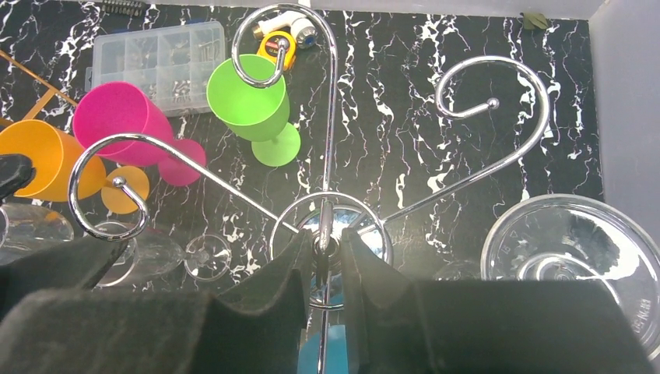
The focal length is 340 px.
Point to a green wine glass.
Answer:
(249, 97)

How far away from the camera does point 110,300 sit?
3.9 centimetres

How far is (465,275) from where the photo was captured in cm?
46.5

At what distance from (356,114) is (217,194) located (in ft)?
0.800

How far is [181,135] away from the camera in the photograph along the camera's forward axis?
1.728 ft

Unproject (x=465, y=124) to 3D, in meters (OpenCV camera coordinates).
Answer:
(0.205, -0.100, 0.510)

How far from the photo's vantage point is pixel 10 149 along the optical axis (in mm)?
368

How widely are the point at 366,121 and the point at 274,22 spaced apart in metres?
0.222

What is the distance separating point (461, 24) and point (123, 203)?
602 millimetres

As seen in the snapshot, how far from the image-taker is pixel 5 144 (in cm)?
36.3

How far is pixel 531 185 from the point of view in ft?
1.594

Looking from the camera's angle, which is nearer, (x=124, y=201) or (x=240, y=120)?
(x=240, y=120)

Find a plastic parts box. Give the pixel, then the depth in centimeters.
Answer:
(156, 58), 51.4 centimeters

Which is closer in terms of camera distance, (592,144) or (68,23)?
(592,144)

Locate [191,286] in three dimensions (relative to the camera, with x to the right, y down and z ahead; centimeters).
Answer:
(-19.9, 13.7, 48.0)

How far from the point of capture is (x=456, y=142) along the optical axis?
505mm

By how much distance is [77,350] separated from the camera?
0.037 m

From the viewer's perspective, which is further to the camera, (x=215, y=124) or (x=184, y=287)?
(x=215, y=124)

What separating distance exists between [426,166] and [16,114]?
0.663 metres
